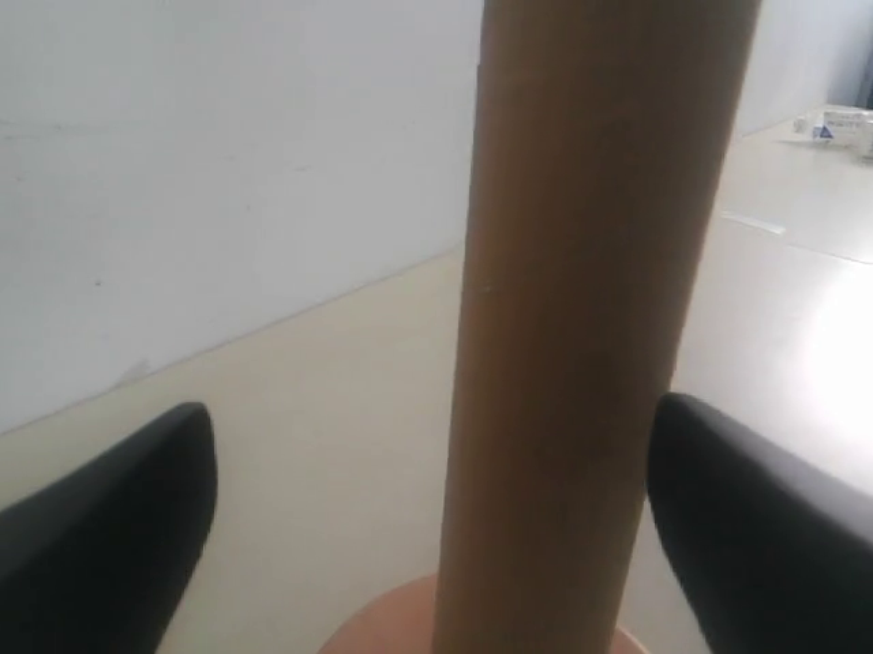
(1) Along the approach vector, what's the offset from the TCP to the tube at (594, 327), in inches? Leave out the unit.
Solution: 0.6
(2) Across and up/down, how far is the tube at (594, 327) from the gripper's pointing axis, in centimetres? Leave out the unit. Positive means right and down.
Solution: [+2.9, -2.2]
